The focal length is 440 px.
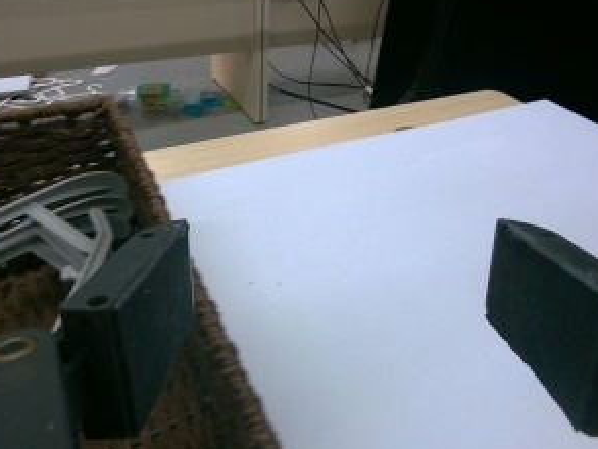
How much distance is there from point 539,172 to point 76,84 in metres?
2.227

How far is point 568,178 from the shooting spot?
519mm

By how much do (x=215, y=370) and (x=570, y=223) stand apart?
420mm

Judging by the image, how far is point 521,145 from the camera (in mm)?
574

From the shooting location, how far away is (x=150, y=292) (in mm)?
79

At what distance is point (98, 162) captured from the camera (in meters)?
0.338

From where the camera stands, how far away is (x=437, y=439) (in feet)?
0.880

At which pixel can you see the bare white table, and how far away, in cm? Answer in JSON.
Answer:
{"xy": [405, 207], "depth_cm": 45.0}

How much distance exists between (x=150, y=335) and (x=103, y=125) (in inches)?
11.38

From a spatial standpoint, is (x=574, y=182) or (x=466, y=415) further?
(x=574, y=182)

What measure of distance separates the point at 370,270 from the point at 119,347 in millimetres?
321

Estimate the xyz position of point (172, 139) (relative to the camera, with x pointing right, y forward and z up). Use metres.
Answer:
(-0.549, 1.925, 0.368)

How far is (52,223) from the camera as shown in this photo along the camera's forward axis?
0.984ft

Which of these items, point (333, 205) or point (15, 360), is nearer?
point (15, 360)

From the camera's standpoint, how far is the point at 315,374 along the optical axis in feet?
0.972

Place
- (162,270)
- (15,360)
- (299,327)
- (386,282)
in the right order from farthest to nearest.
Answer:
(386,282), (299,327), (162,270), (15,360)

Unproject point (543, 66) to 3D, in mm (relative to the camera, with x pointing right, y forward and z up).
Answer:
(666, 1178, 430)

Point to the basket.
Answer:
(211, 378)

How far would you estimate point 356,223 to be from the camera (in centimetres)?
42.3
